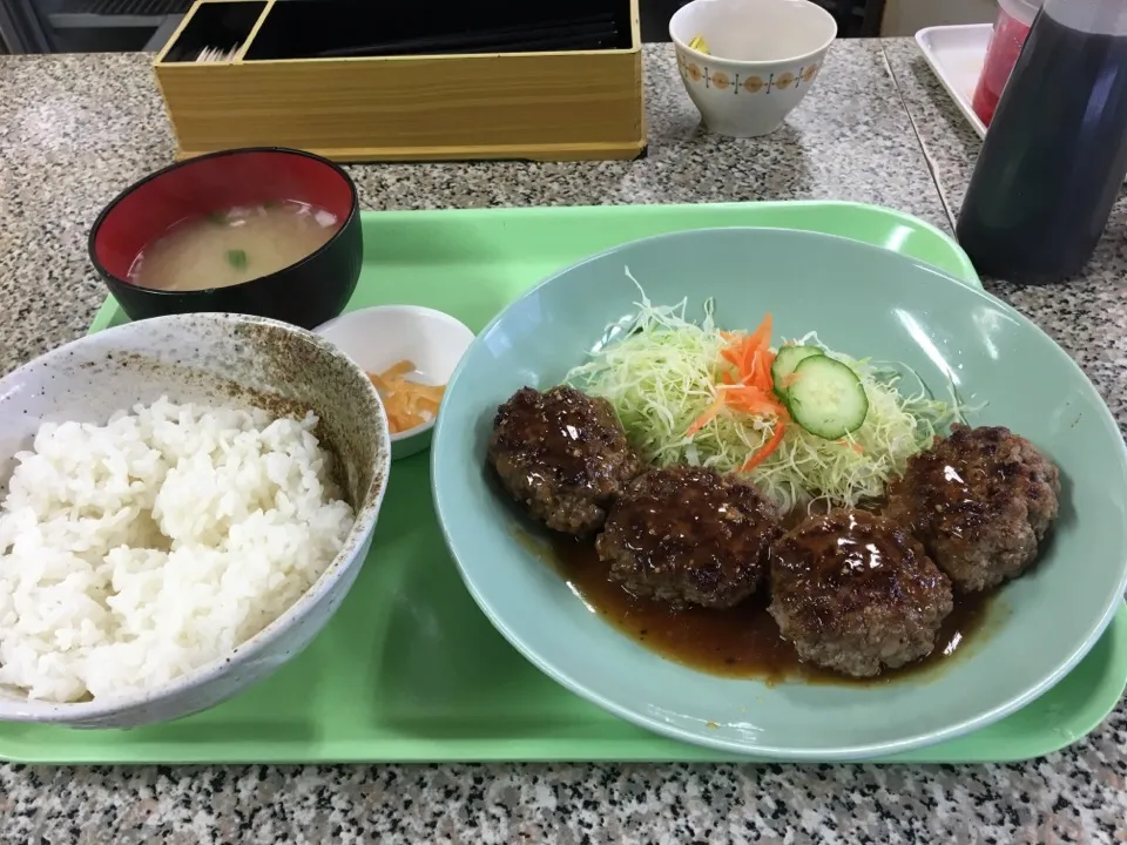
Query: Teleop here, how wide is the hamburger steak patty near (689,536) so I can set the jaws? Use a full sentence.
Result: The hamburger steak patty near (689,536) has a width of 0.065 m.
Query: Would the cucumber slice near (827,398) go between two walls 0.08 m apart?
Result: Yes
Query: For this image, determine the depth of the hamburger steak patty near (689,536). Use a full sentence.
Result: The camera's distance to the hamburger steak patty near (689,536) comes out to 0.404 m.
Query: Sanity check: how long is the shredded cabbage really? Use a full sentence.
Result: At its longest, the shredded cabbage measures roughly 0.146 m.
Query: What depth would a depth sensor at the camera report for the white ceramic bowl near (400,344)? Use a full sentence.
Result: Relative to the camera, the white ceramic bowl near (400,344) sits at a depth of 0.493 m.
